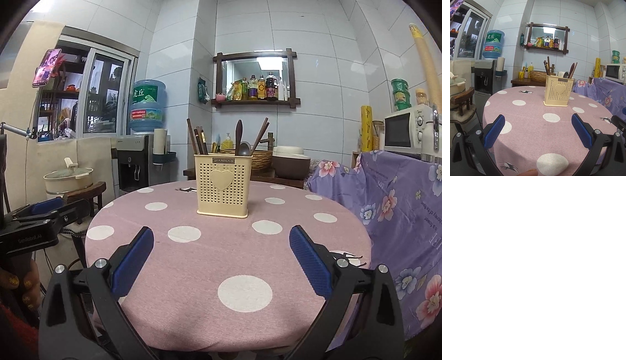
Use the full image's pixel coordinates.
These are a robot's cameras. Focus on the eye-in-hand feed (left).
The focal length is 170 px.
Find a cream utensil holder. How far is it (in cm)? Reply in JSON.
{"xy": [223, 184], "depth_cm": 41.0}
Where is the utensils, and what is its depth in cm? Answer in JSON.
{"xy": [239, 134], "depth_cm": 38.1}
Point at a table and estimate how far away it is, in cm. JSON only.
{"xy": [193, 266], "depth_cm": 23.6}
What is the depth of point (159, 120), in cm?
112.0
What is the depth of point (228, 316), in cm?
14.5
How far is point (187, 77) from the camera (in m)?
1.093
